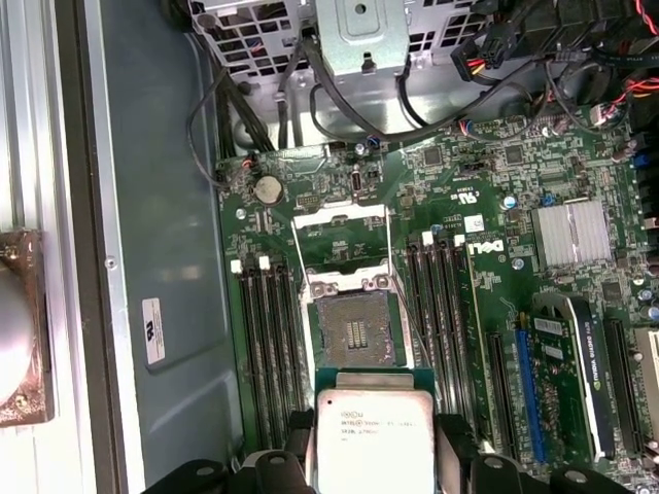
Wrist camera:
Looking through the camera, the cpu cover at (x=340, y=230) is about 12 in away.
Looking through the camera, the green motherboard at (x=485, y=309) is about 11 in away.
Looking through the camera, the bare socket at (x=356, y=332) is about 12 in away.
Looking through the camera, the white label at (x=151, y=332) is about 8 in away.
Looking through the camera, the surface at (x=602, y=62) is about 10 in away.
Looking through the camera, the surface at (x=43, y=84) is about 14 in away.
